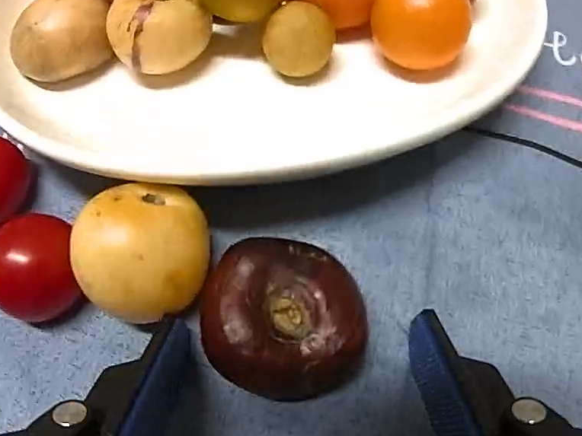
[request] To move the dark maroon fruit at column 283, row 311 onto the spot where the plate at column 223, row 119 is, which way and how far in camera left/right, up/down and forward/back?
[reply] 23 mm left / 55 mm up / 53 mm forward
[request] is the dark maroon fruit at column 283, row 311 more than 22 mm across
Write 1 for yes and 0 for no.
[reply] 1
